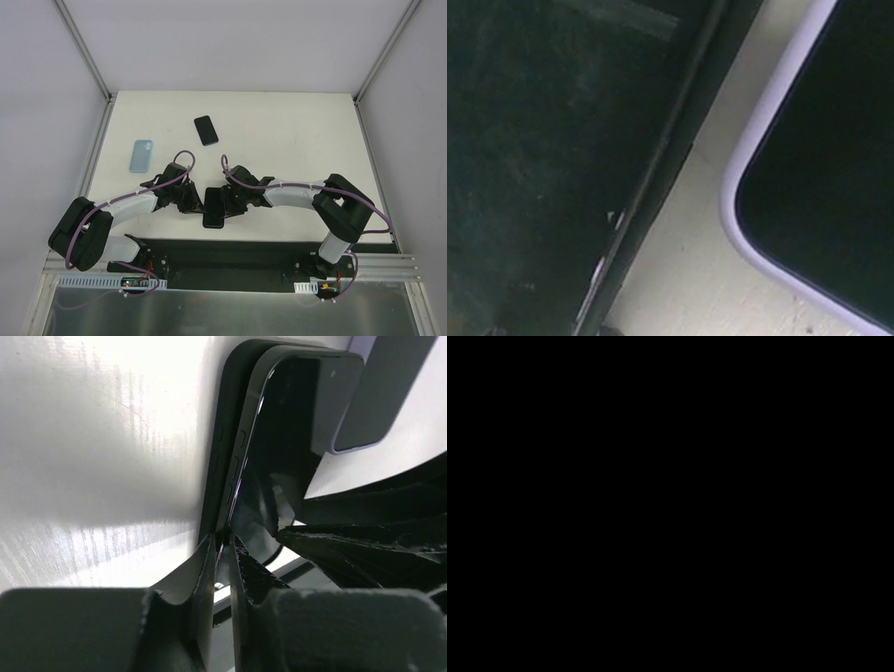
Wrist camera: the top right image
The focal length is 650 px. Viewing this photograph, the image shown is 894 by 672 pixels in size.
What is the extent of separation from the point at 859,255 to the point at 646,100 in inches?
1.61

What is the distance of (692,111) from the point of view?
0.111 m

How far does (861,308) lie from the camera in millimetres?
107

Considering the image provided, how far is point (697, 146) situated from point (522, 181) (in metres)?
0.034

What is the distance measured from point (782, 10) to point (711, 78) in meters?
0.014

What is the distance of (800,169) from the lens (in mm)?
102

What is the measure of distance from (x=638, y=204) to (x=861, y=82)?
0.146ft

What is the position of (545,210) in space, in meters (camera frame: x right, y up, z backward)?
(-0.024, -0.008, -0.125)

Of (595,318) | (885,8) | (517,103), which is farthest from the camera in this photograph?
(595,318)

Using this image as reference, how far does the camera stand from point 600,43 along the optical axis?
0.104 metres

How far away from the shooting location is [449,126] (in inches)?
4.91

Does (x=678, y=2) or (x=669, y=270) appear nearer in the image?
(x=678, y=2)

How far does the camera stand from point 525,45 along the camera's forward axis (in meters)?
0.109

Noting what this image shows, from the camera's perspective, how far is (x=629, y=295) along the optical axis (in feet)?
0.451

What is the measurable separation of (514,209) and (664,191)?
0.031 metres

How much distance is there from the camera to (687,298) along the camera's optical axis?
0.132 m

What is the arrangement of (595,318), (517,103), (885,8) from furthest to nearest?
(595,318) > (517,103) > (885,8)

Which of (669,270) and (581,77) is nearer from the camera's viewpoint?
(581,77)

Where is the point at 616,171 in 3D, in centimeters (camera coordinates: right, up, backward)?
(-1.0, -0.1, -11.6)

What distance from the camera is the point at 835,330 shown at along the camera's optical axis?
0.122m

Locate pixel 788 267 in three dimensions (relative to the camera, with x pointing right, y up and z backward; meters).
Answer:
(0.019, -0.016, -0.109)

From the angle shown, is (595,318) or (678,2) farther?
(595,318)

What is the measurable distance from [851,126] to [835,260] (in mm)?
22
